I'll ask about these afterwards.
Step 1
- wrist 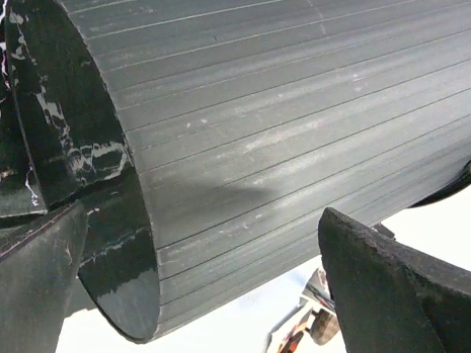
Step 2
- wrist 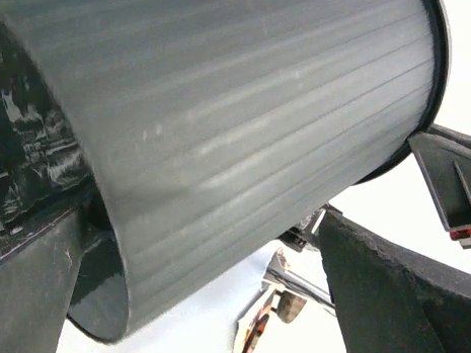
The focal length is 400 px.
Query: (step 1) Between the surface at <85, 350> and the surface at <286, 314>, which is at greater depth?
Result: The surface at <286, 314>
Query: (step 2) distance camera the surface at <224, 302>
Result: 80.4 cm
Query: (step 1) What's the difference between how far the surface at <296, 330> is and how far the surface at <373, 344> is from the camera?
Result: 84.6 cm
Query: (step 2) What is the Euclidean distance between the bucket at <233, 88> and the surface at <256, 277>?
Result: 79.7 cm
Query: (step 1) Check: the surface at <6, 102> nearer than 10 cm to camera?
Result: No
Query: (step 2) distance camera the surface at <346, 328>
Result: 12.4 cm
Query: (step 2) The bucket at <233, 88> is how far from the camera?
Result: 15.3 cm
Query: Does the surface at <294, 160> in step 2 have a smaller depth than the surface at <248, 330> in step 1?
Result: Yes
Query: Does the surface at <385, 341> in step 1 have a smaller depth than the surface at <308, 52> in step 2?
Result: Yes
